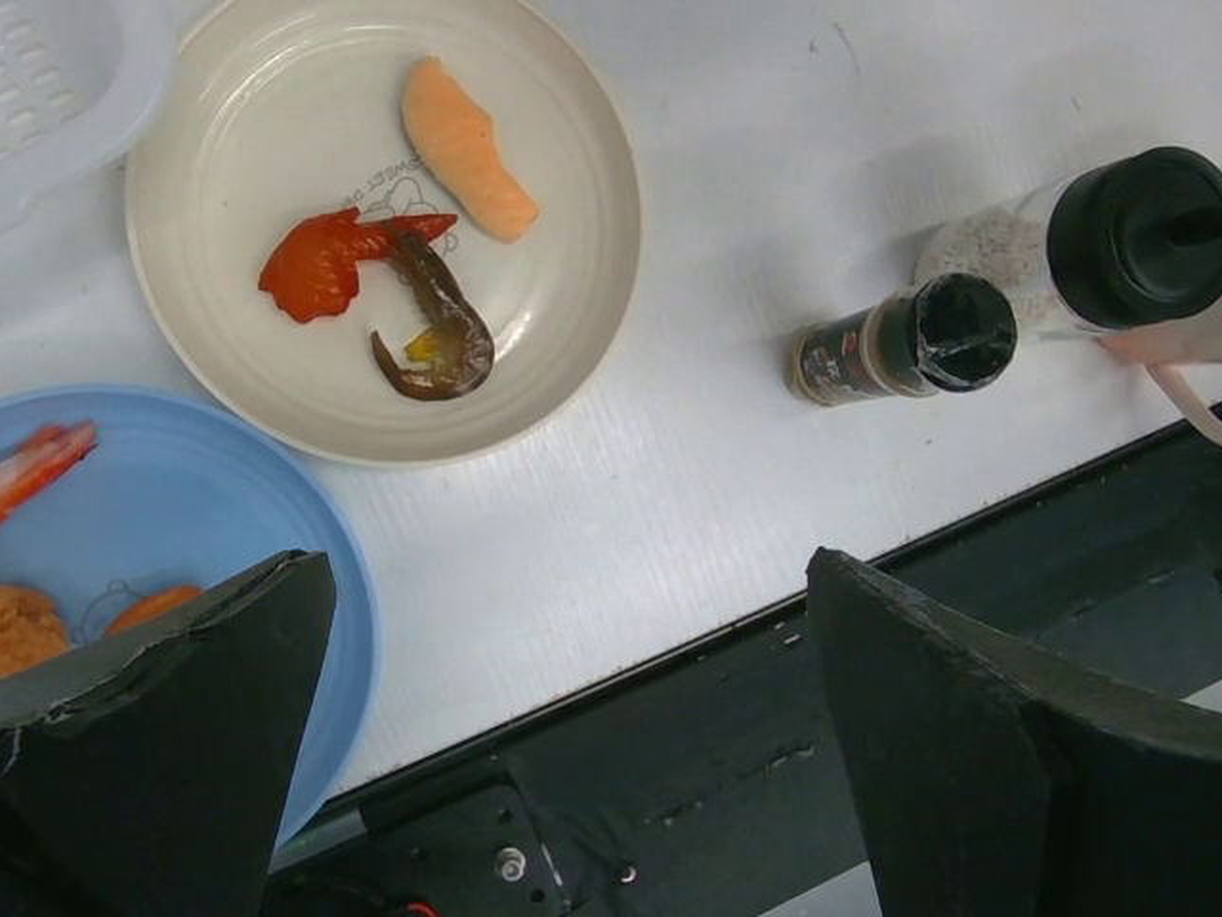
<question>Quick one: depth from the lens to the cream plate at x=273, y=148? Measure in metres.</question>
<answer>0.331 m</answer>
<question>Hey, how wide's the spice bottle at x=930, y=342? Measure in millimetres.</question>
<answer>37 mm</answer>
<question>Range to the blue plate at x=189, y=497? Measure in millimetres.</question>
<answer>330 mm</answer>
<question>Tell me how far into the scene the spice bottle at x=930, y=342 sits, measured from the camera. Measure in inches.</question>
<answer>10.9 in</answer>
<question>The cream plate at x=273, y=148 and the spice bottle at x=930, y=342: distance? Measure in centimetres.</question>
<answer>26.1 cm</answer>
